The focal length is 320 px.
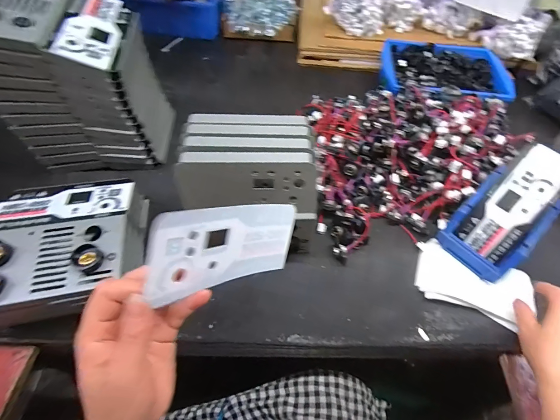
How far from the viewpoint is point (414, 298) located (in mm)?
410

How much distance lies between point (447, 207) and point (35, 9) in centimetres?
60.4

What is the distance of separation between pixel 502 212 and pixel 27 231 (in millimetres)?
601

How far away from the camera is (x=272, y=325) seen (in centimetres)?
41.6

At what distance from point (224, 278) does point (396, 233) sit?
0.991 feet

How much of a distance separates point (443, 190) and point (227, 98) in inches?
19.46

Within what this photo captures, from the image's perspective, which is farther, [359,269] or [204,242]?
[359,269]

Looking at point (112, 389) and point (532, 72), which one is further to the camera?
point (532, 72)

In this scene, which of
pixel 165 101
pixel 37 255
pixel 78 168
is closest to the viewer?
pixel 37 255

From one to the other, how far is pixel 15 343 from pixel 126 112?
0.323 m

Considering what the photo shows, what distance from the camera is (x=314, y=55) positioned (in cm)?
74.5

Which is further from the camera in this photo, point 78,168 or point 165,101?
point 165,101

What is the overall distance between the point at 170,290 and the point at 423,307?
12.96 inches

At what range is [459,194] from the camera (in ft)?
1.479

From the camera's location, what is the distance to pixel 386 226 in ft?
1.599

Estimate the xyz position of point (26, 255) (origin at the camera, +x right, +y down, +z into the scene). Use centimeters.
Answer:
(-27.5, 5.0, 38.2)

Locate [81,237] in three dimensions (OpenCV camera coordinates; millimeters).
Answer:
(-230, 32, 403)

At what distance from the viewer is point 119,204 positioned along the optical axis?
1.422ft

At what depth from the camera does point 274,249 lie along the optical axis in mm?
326

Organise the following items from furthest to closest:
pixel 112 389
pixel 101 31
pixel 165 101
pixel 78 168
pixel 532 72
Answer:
pixel 532 72 → pixel 165 101 → pixel 78 168 → pixel 101 31 → pixel 112 389

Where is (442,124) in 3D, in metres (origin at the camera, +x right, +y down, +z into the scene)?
(0.274, -0.144, 0.506)

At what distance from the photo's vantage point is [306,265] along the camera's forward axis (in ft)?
1.480

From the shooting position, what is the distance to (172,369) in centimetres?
27.1
